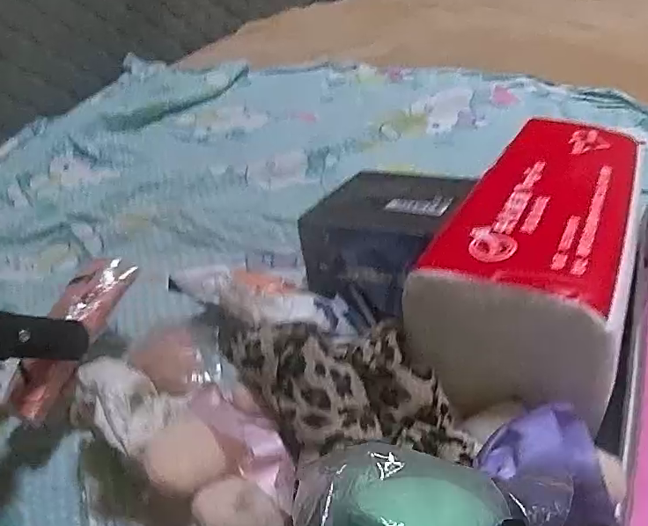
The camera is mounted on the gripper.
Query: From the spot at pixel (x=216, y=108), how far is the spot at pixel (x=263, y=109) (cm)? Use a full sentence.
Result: The distance separating the spot at pixel (x=216, y=108) and the spot at pixel (x=263, y=109) is roughly 6.6 cm.
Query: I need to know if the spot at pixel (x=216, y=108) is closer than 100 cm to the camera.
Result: yes
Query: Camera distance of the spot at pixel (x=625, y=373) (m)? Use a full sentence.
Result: The camera is separated from the spot at pixel (x=625, y=373) by 0.193 m.
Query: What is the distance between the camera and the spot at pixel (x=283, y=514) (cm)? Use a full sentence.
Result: Measured from the camera, the spot at pixel (x=283, y=514) is 15.1 cm away.
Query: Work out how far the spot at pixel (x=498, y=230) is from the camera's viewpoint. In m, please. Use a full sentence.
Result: From the lens, the spot at pixel (x=498, y=230) is about 0.191 m away.
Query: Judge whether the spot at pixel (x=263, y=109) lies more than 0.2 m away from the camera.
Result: yes
